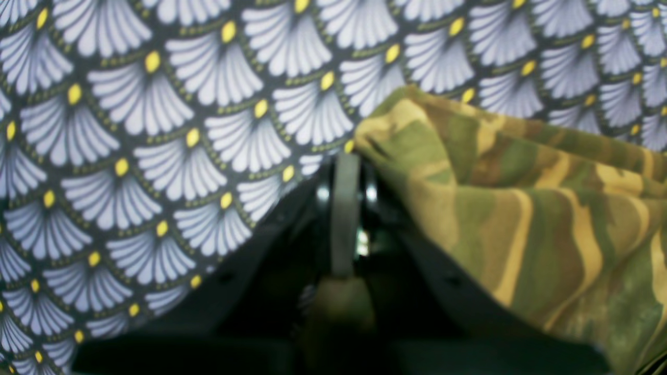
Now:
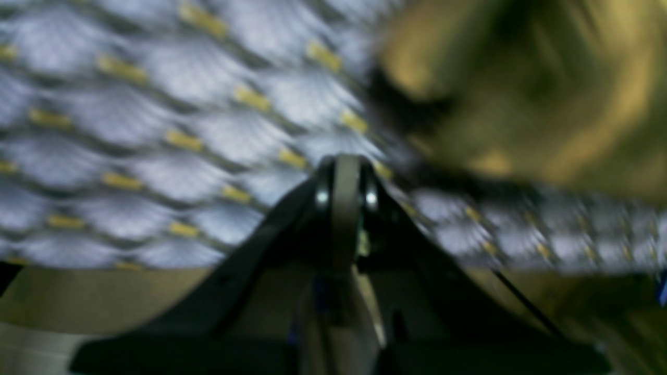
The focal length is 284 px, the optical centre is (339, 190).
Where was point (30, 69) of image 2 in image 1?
[126, 278]
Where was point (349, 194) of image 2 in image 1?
moved
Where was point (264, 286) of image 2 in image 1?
on the gripper
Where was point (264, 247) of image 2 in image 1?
on the gripper
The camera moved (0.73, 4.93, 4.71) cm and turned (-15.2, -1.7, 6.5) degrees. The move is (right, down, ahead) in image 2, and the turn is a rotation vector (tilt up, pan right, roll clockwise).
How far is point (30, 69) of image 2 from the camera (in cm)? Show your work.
Same point in image 1: (126, 278)
Lens distortion: too large to triangulate
Depth by eye ≈ 8.0 cm
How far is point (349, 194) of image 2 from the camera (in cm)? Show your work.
Same point in image 1: it moved, so can't triangulate
Depth by eye ≈ 9.6 cm
